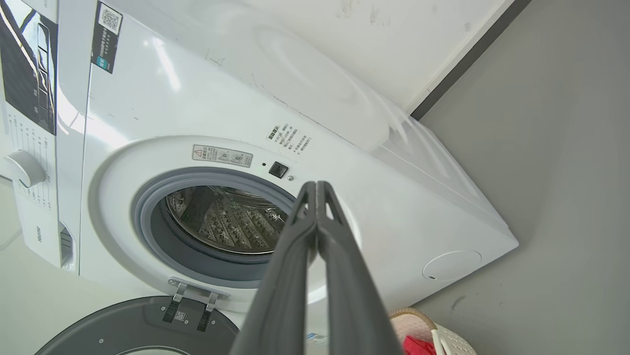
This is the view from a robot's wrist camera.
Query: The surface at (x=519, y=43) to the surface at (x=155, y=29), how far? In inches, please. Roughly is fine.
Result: 35 inches.
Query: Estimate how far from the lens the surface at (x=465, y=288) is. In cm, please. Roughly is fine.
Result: 51 centimeters.
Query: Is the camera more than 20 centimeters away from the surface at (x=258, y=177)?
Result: Yes.
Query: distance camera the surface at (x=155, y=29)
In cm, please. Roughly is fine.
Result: 23 centimeters.
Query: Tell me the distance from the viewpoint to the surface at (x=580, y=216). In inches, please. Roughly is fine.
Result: 16 inches.
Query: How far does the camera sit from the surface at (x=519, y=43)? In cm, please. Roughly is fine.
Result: 67 centimeters.
